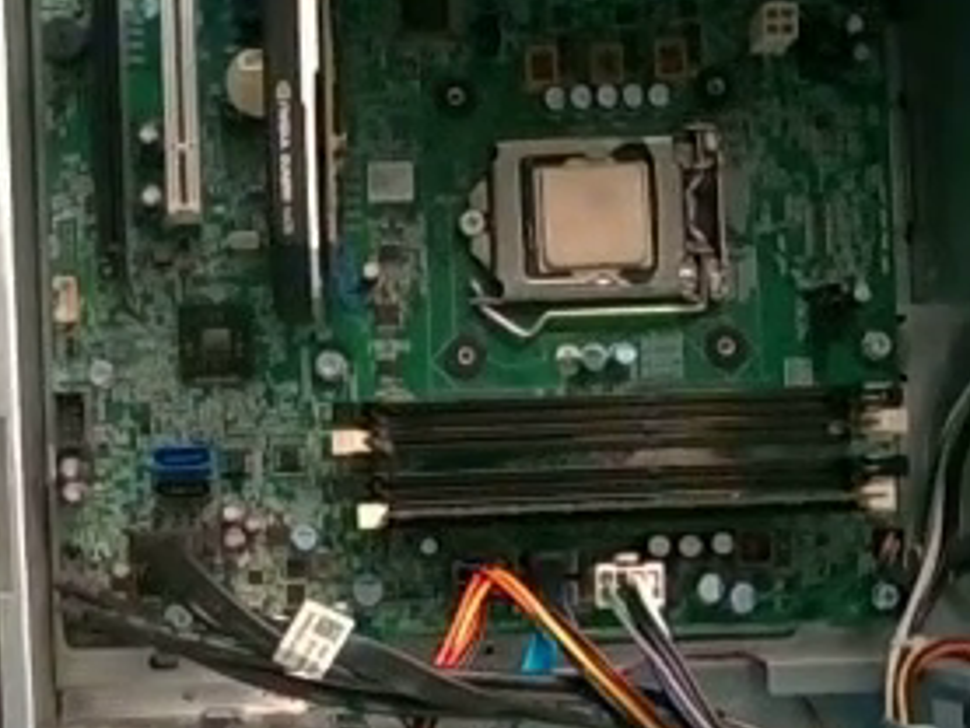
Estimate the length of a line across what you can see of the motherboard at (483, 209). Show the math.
Actual size ≈ 24.5 cm
Opposite edges: (42, 214), (889, 205)
Apparent size = √((889 - 42)² + (214 - 205)²) = 847 px
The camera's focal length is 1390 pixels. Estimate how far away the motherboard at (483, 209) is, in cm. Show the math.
Distance from the camera = focal length × actual size / apparent size = 1390 × 24.5 / 847 = 40.2 cm
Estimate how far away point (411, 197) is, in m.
0.399
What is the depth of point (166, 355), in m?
0.400
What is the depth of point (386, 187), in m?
0.400
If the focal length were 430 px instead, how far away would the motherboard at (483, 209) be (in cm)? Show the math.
Distance from the camera = focal length × actual size / apparent size = 430 × 24.5 / 847 = 12.4 cm
